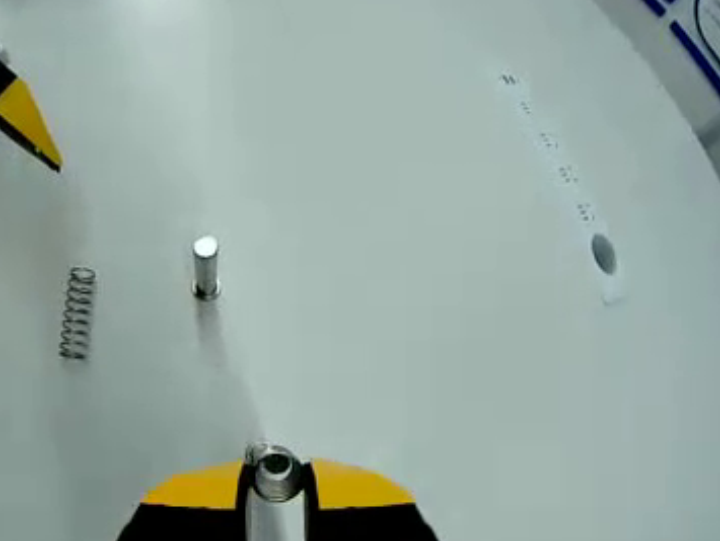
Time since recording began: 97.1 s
[request] Pixel (589,290) — depth? (Unit: cm) A rough figure will do. Don't use digits.
[reply] thirty-four centimetres
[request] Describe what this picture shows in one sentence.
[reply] A gripper with yellow and black fingers holds a hollow cylindrical part above a pale surface where a coiled spring and a small upright pin sit.
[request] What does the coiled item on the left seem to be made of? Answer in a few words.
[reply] Thin metal wire
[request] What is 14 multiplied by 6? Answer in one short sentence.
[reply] 14 multiplied by 6 is 84.
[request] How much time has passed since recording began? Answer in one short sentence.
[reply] 97.1 seconds have passed since recording began.
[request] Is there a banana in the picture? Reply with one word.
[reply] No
